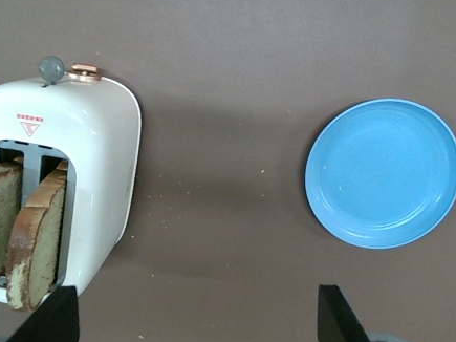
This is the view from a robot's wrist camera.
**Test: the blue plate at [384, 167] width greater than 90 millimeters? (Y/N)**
Y

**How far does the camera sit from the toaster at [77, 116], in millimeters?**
360 millimeters

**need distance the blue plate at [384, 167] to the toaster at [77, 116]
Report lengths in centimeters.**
38.3 centimeters

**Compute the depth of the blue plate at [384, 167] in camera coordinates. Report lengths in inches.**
20.8 inches

